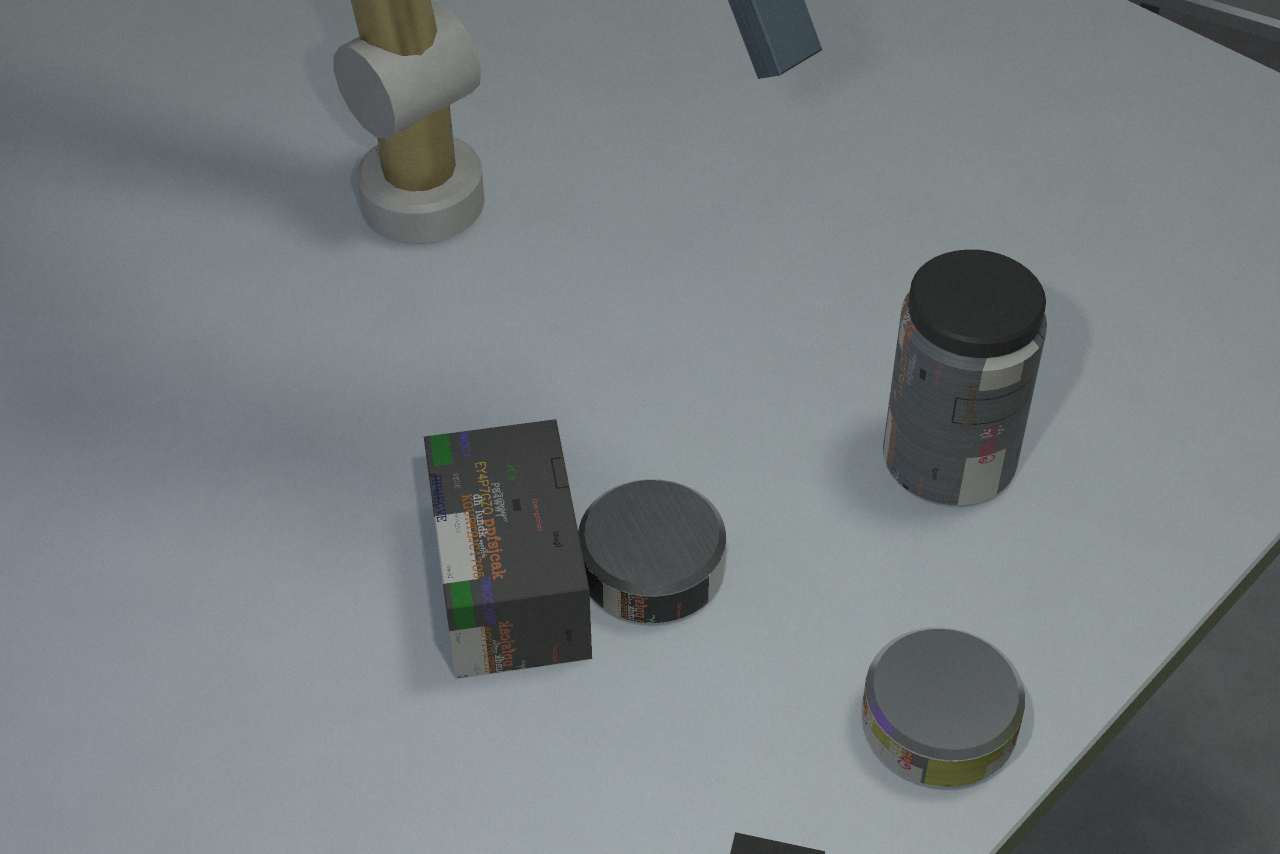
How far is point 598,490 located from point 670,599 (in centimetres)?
11.3

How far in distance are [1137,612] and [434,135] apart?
540 millimetres

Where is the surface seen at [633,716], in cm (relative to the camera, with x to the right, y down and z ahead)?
(-0.4, 15.9, 105.3)

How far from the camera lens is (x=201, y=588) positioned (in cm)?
111.3

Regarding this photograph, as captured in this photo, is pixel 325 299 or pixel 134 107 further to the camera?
pixel 134 107

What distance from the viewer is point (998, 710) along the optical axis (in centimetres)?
101.3

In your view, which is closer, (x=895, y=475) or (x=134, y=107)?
(x=895, y=475)

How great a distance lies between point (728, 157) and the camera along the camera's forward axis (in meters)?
1.366

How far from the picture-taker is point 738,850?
0.947 meters

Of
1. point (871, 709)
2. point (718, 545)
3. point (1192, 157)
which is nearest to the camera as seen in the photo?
point (871, 709)

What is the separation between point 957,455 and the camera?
111.1 centimetres

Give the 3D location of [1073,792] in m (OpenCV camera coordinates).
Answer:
(0.461, 0.388, 2.039)

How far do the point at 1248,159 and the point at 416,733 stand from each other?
0.731 meters

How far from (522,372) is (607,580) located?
0.202m

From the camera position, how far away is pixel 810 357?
1.234 m

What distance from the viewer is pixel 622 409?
1205 millimetres

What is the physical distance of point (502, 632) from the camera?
1.045 metres
